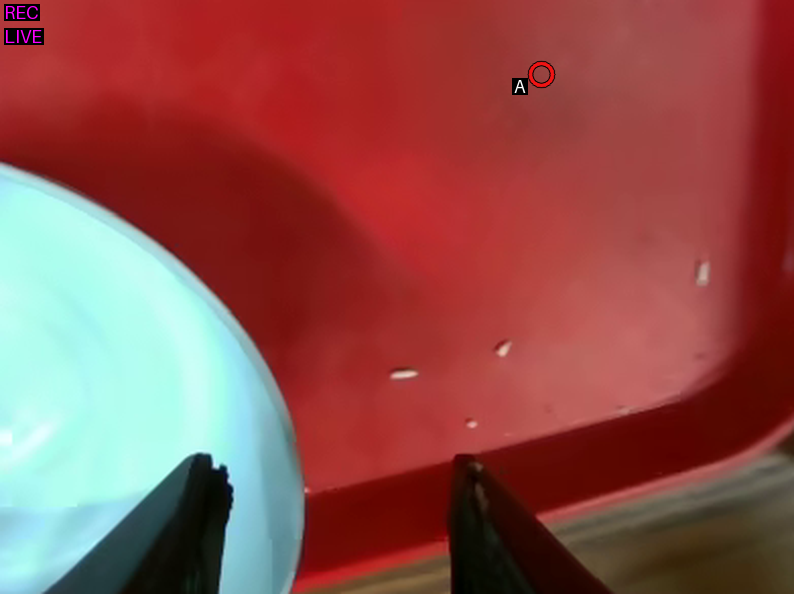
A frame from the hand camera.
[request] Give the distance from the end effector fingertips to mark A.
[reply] 9.6 centimeters
